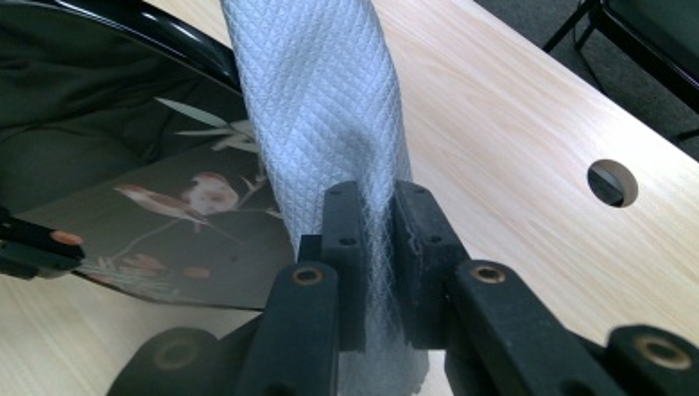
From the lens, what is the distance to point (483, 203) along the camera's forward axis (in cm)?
35.3

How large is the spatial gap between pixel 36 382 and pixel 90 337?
42 millimetres

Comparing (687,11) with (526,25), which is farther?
(526,25)

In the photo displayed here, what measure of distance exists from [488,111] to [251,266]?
0.927 ft

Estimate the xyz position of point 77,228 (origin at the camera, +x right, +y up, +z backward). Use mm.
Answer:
(-136, -15, -190)

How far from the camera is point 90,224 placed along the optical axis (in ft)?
0.615

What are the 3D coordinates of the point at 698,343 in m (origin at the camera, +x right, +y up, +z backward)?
(0.288, -0.120, -0.331)

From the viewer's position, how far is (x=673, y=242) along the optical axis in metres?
0.359

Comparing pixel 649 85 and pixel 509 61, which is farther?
pixel 649 85

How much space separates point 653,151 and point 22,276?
1.717 ft

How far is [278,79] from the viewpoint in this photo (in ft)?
0.321

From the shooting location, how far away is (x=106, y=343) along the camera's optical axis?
0.283 metres

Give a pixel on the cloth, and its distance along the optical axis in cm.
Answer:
[319, 92], 9.8 cm

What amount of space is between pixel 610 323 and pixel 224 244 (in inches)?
12.54

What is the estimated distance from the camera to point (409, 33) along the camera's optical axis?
0.412 meters

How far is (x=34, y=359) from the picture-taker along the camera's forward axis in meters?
0.276

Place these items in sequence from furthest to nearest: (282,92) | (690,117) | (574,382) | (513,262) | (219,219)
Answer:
(690,117)
(513,262)
(219,219)
(282,92)
(574,382)

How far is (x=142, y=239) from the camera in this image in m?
0.199
